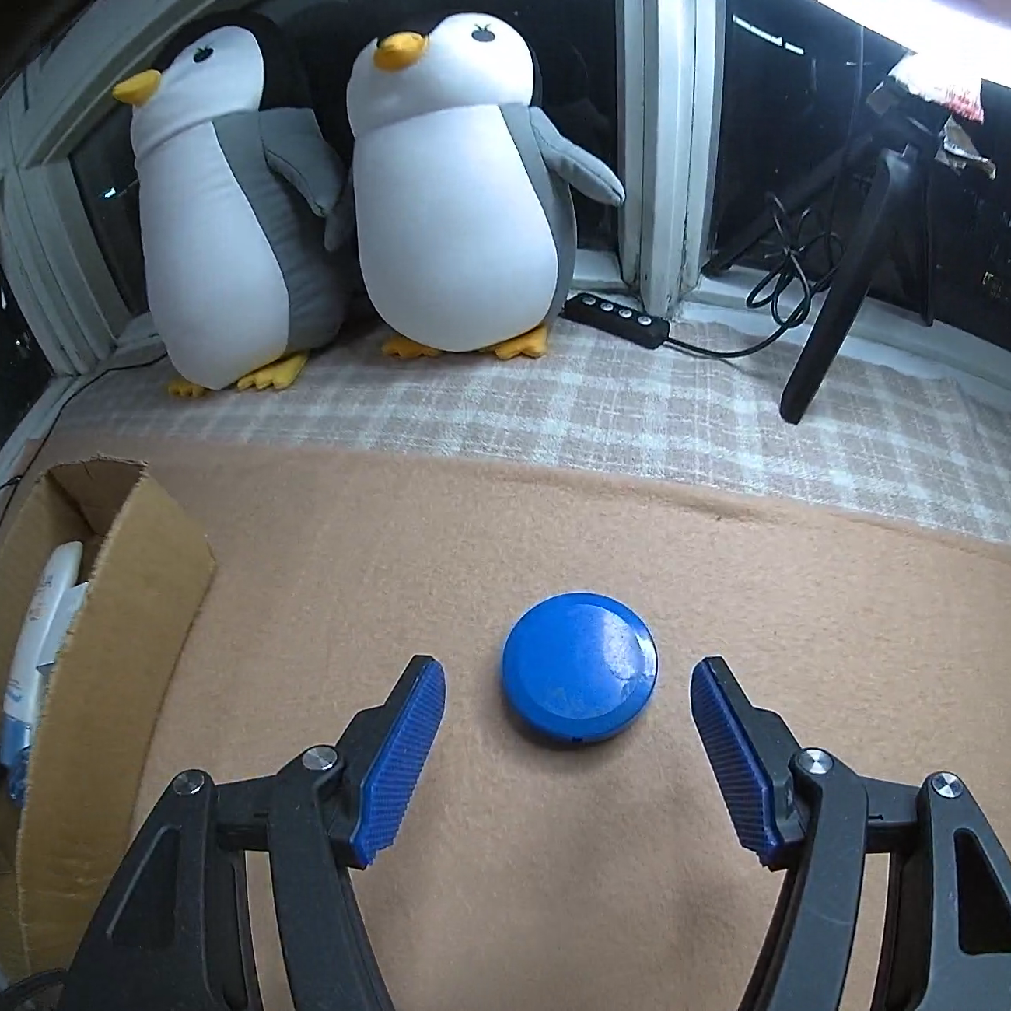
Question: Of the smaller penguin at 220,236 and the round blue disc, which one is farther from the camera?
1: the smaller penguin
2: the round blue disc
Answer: 1

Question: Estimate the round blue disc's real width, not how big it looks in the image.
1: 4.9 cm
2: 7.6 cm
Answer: 1

